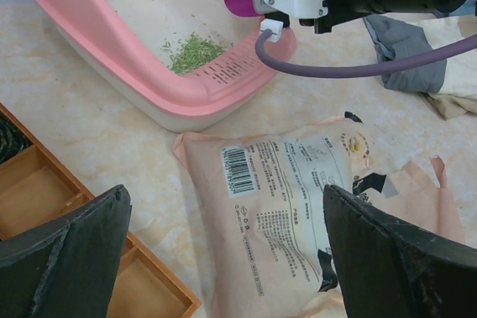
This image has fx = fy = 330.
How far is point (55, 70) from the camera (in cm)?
49.4
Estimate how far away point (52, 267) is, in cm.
8.4
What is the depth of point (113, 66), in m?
0.411
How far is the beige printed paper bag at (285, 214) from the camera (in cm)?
38.1
